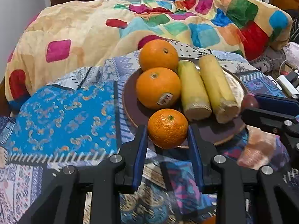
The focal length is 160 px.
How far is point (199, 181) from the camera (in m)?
0.069
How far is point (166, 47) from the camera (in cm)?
25.3
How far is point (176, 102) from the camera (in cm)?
22.6
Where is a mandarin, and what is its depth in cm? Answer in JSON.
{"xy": [168, 127], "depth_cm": 11.3}
